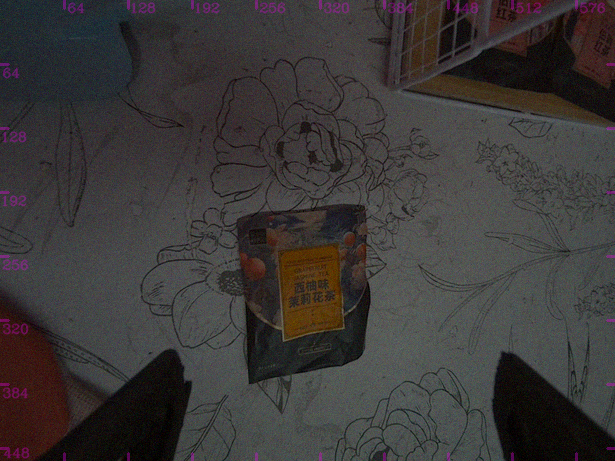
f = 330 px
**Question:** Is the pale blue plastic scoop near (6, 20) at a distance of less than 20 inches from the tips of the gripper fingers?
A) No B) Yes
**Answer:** B

